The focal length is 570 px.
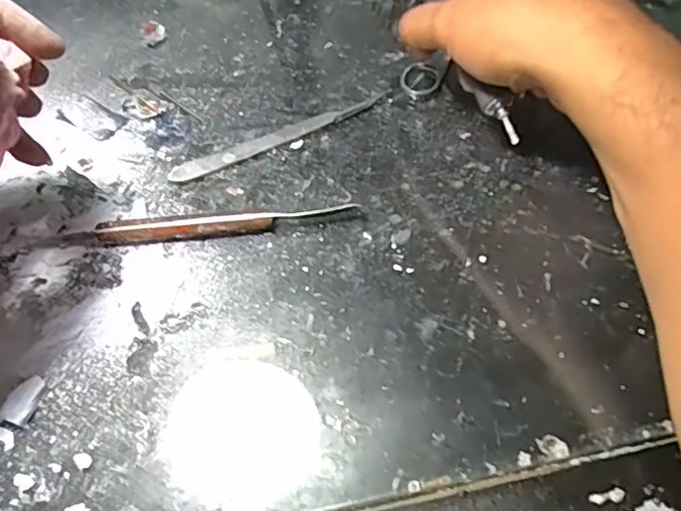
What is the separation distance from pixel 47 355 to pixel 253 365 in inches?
3.68

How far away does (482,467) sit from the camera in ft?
0.731

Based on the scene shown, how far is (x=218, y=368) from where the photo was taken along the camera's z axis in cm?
24.6

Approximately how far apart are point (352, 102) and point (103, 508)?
250mm

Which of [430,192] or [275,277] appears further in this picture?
[430,192]

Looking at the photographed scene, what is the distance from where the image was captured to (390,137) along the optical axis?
0.326 meters

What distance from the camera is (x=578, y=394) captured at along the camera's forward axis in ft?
0.784

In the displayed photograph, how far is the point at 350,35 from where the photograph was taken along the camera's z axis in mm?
382

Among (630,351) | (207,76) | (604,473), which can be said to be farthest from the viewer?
(207,76)

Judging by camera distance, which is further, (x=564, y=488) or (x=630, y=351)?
(x=630, y=351)

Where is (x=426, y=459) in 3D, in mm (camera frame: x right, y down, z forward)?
(34, 80, 225)

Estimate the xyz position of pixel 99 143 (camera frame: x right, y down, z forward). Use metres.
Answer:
(-0.142, -0.066, 0.327)

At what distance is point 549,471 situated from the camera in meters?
0.222

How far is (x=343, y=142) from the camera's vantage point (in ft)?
1.064

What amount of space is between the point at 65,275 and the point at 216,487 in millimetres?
132

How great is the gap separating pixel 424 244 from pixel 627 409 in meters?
0.111

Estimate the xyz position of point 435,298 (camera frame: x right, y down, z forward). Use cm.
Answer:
(4.4, 2.0, 26.5)

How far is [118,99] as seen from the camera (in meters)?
0.348

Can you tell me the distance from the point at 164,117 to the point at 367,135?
12.4cm

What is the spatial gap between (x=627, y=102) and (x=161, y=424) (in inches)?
8.59

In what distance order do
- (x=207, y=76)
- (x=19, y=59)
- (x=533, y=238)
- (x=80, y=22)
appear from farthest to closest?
(x=80, y=22) > (x=207, y=76) > (x=533, y=238) > (x=19, y=59)

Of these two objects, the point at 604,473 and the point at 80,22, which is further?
the point at 80,22

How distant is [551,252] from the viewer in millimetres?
277
